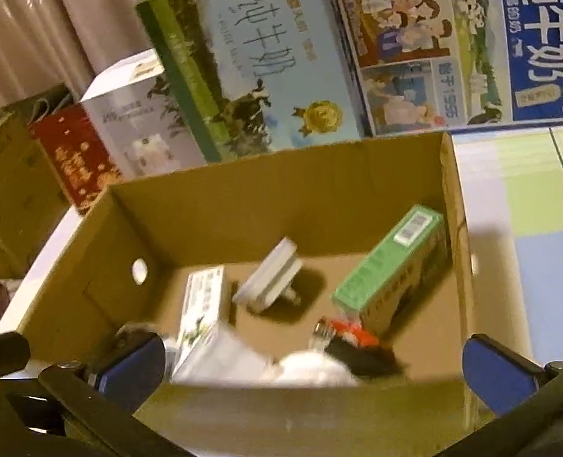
Say whether pixel (477,206) is located less than 14 inches from the camera that shot this.
(A) Yes
(B) No
Answer: B
Would pixel (269,231) be farther from the viewpoint than pixel (308,170)?
(A) No
(B) Yes
Answer: B
What's the z-distance of pixel (541,81) from the camera?
(A) 10.4 inches
(B) 18.1 inches
Answer: B
Of pixel (330,340) and pixel (486,150), which sits deeper in the scene?
(A) pixel (486,150)
(B) pixel (330,340)
Answer: A
Now find how far pixel (382,42) is from pixel (541,81).
(A) 7.9 inches
(B) 4.7 inches
(C) 2.8 inches
Answer: A
Find the distance between pixel (382,42) and the camera.
(A) 91.3 inches
(B) 41.9 inches
(C) 19.2 inches
(D) 8.8 inches
Answer: C
